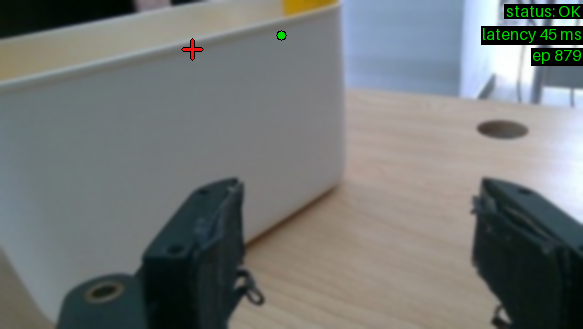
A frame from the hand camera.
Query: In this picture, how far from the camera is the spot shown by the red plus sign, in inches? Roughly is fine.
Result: 9
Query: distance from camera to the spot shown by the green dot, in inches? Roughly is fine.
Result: 10
